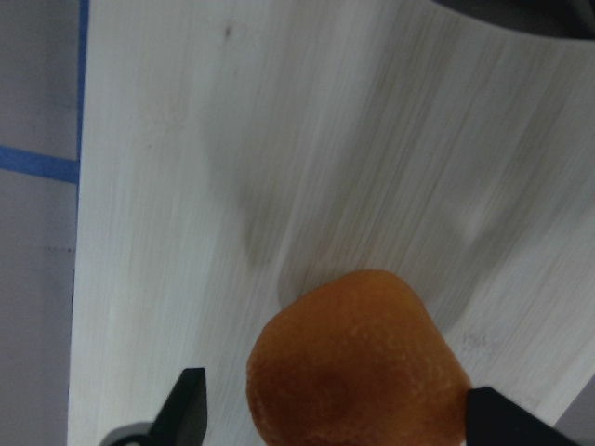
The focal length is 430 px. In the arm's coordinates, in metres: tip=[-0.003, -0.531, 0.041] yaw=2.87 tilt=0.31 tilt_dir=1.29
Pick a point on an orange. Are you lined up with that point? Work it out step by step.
Orange: at (358, 362)
Going straight down, the gripper lands at: (328, 324)
Offset right in the picture: about 0.006 m
Offset up in the picture: about 0.023 m (measured in the arm's xy plane; from this camera angle, the point appears below the landing spot)
Picture right, in the arm's axes = (cos(yaw), sin(yaw)) = (cos(2.87), sin(2.87)) = (-0.963, 0.268)
Picture up, in the arm's axes = (-sin(yaw), cos(yaw)) = (-0.268, -0.963)
Move = offset right * picture right + offset up * picture up = 0.006 * (-0.963, 0.268) + 0.023 * (-0.268, -0.963) = (-0.012, -0.021) m
Target = tip + move = (-0.003, -0.531) + (-0.012, -0.021) = (-0.015, -0.552) m
Length of the move = sqrt((-0.012)^2 + (-0.021)^2) = 0.024 m
Lined up (within 0.02 m)? 0.024 >= 0.02, so no
